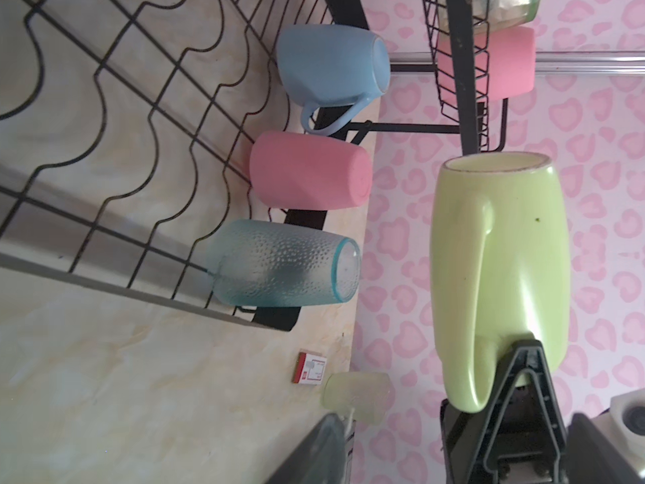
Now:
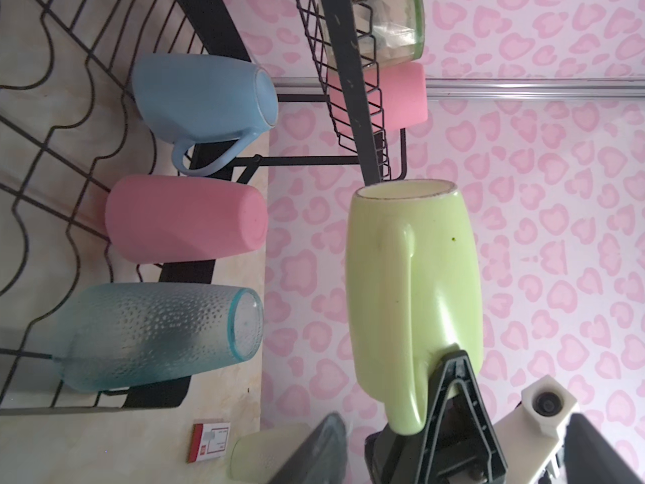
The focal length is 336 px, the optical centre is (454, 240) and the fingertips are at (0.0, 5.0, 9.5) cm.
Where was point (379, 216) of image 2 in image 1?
[460, 189]
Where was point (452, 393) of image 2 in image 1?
[521, 382]
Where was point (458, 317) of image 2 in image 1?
[540, 304]
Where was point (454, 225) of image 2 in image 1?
[539, 205]
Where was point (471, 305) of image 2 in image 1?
[556, 294]
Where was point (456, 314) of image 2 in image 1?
[538, 301]
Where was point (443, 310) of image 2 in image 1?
[525, 295]
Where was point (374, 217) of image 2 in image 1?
[455, 189]
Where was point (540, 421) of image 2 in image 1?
[628, 437]
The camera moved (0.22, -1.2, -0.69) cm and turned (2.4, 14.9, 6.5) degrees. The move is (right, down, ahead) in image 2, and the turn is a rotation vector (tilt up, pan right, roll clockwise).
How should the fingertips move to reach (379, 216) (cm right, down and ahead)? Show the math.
Same point in image 1: (460, 189)
Lens distortion: small, but non-square pixels can throw off triangulation
Depth by eye ≈ 16.1 cm
Right of the camera = (x - centre x) × depth / focal length = (379 - 454) × 16.1 / 336 = -3.6 cm
Down from the camera = (y - centre y) × depth / focal length = (216 - 240) × 16.1 / 336 = -1.2 cm
From the fingertips = (right, down, depth) - fingertips = (-3.6, -1.2, 16.1) - (0.0, 5.0, 9.5) = (-3.6, -6.2, 6.6) cm
Would closing now pinch that exact spot? no
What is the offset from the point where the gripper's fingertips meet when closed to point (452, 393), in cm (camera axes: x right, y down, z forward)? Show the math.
Same point in image 1: (521, 382)
Lens distortion: small, but non-square pixels can throw off triangulation
Depth by eye ≈ 18.1 cm
Right of the camera ≈ -0.1 cm
Down from the camera ≈ 7.7 cm
From the fingertips = (right, down, depth) - fingertips = (-0.1, 7.7, 18.1) - (0.0, 5.0, 9.5) = (-0.1, 2.7, 8.6) cm
Would closing now pinch that exact spot? no
